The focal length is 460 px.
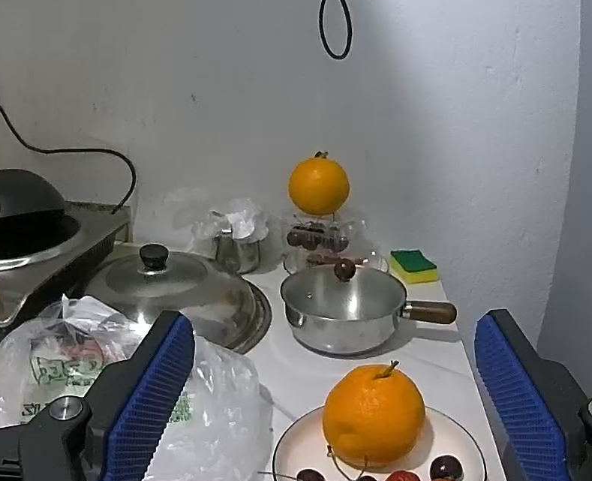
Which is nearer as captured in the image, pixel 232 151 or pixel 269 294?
pixel 269 294

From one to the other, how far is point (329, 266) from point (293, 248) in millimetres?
110

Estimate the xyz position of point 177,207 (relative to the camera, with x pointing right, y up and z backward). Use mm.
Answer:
(-238, 63, -907)

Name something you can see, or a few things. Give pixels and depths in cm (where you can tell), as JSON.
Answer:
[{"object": "black wok", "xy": [6, 217], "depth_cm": 68.2}, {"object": "steel saucepan", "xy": [344, 311]}, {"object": "pot lid", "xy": [179, 290], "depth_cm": 62.0}, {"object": "white plate", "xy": [464, 459], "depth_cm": 37.5}, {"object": "sponge", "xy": [414, 263], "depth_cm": 80.9}]

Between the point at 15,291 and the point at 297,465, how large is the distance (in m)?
0.43

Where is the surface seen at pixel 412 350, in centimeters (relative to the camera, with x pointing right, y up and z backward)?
(15.3, -14.9, -59.6)

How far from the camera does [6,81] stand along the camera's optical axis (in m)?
0.87

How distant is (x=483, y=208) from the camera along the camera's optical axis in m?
0.82

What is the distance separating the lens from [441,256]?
2.837 ft

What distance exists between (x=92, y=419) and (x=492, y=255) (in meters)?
0.88

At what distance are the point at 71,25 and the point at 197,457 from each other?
0.85m

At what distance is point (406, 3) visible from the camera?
0.72 m

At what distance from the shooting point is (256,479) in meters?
0.39

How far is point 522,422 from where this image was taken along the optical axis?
87mm

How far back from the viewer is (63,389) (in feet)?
1.60

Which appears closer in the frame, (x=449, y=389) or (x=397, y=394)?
(x=397, y=394)

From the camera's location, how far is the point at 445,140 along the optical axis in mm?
792

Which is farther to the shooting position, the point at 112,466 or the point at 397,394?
the point at 397,394
